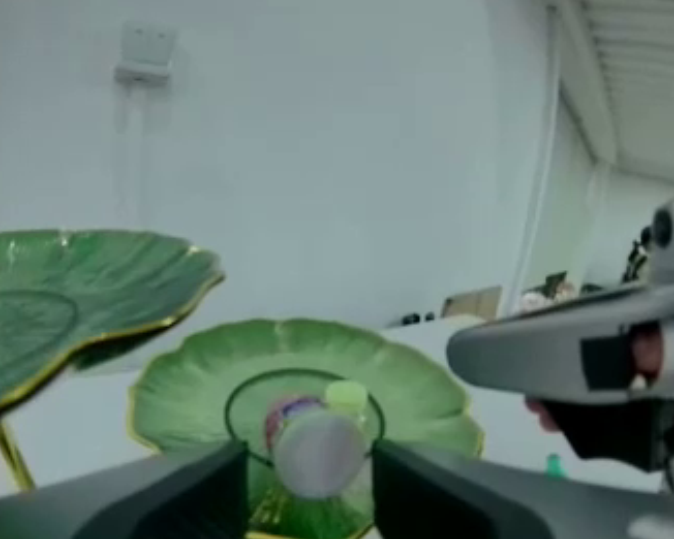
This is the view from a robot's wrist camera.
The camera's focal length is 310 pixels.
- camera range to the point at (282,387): 20.7cm.
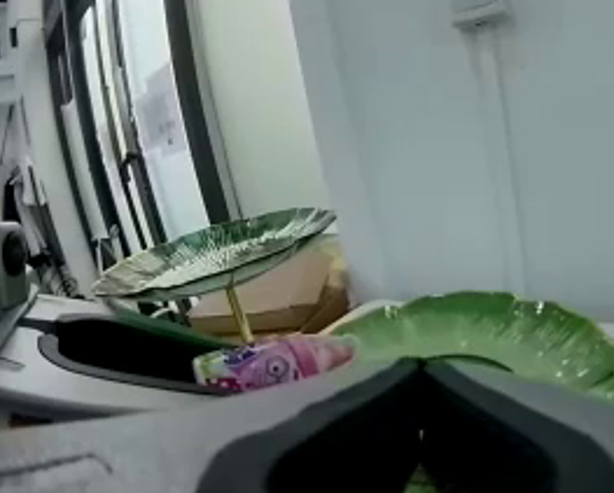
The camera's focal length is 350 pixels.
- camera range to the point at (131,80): 188.0cm.
